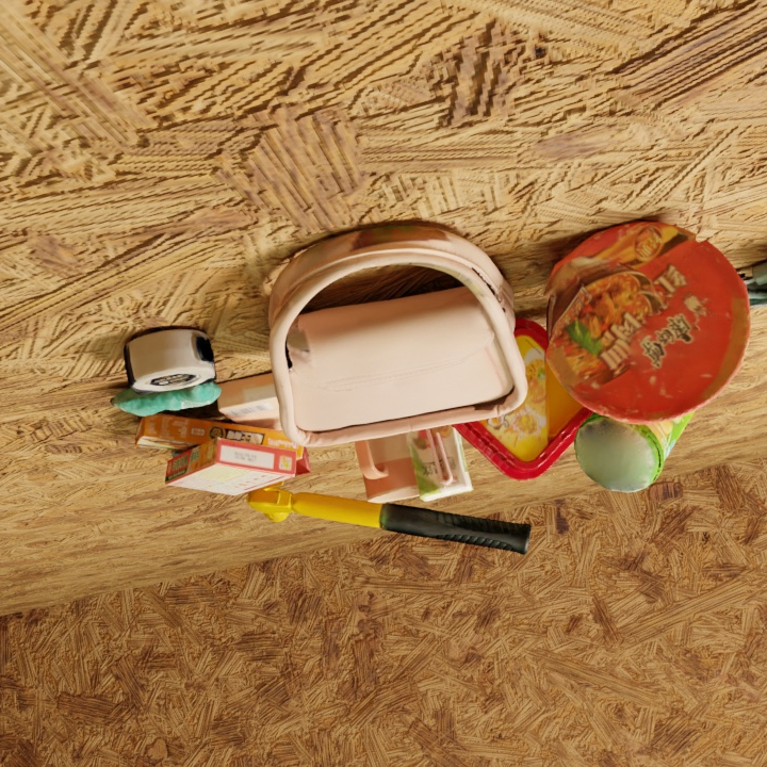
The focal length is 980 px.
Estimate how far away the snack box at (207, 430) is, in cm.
94.3
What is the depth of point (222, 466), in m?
0.913
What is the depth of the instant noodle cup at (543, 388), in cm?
88.3
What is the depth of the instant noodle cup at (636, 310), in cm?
70.9
